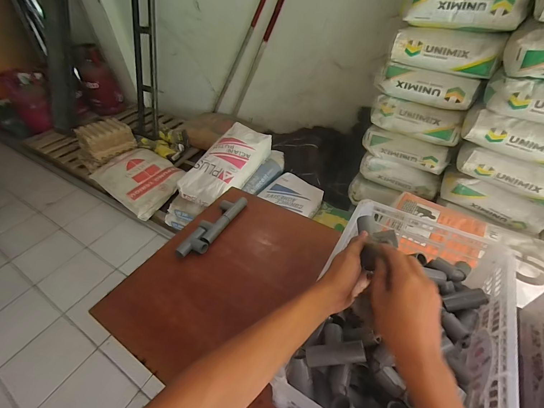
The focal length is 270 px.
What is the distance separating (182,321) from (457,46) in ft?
3.743

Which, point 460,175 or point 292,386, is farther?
point 460,175

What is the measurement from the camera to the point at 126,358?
1229mm

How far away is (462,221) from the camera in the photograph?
3.190 ft

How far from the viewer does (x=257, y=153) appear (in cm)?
139.6

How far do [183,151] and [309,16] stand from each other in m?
1.230

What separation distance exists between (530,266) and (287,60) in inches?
66.87

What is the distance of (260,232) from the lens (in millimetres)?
720

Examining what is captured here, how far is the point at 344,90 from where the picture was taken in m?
1.735

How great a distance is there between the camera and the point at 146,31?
2.029 metres

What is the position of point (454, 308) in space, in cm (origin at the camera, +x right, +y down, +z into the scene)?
(32.7, 18.8, 48.6)

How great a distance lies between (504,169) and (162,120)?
2349mm

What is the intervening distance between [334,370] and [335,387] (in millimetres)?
24

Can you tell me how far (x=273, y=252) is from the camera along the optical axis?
670 millimetres

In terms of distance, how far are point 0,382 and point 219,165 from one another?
1293mm

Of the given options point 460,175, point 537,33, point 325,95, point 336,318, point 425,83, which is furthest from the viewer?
point 325,95

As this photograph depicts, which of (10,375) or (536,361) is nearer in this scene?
(536,361)

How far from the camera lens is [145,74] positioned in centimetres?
219.3

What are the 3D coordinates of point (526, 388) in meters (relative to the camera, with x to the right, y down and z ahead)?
(0.428, 0.310, 0.456)

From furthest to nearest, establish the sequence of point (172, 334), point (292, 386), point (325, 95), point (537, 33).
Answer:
point (325, 95), point (537, 33), point (172, 334), point (292, 386)

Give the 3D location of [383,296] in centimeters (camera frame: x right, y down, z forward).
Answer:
(14.2, 11.8, 34.4)

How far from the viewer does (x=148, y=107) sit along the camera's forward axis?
2.318m

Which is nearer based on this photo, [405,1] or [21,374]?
[405,1]
